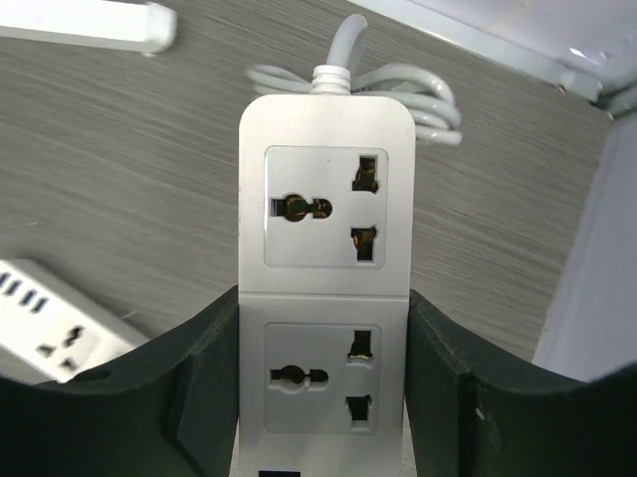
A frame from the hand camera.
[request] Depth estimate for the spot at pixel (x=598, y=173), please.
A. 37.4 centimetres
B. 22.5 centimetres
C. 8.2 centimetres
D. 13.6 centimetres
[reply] A.
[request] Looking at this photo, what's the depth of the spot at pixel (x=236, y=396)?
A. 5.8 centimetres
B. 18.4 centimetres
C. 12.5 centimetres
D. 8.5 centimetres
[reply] C.
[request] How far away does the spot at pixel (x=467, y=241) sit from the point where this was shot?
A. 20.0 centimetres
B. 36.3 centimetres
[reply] B.
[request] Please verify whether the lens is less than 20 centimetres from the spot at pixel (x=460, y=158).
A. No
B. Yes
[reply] A.
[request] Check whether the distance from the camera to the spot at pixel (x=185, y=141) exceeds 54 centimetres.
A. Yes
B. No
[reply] B.
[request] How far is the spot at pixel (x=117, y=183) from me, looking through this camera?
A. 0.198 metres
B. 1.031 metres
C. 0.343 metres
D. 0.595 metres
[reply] C.
